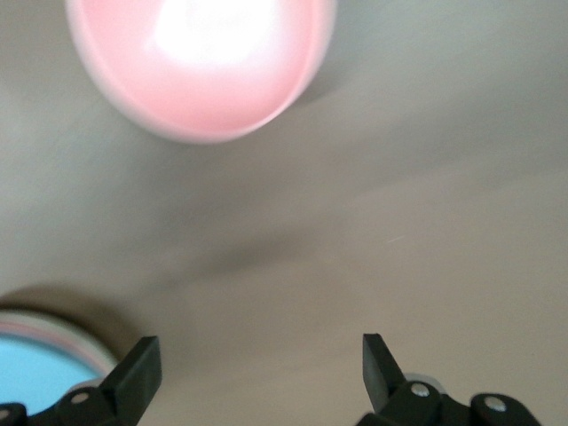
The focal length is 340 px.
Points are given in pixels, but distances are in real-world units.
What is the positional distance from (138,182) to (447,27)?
0.254m

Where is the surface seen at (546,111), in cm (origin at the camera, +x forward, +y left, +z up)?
(24.9, -19.1, 7.6)

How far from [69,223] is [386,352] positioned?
28.2cm

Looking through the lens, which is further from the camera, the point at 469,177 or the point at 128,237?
the point at 128,237

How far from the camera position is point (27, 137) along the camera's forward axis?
264 millimetres

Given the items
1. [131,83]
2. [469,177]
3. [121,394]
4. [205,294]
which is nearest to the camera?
[121,394]

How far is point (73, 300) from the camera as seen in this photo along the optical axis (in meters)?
0.326

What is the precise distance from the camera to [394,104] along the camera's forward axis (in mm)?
250

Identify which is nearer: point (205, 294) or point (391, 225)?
point (391, 225)

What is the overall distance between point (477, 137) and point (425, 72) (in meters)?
0.065

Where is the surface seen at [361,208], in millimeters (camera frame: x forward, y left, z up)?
(282, -62, 5)

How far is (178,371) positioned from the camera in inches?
14.15

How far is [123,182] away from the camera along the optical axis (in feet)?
0.910

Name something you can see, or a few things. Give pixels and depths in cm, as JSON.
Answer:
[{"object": "deep pink bowl", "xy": [194, 61], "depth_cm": 22.8}]

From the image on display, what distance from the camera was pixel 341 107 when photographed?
0.825ft

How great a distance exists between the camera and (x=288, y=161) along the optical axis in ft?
0.881

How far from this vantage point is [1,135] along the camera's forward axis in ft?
0.867

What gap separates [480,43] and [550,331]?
10.87 inches
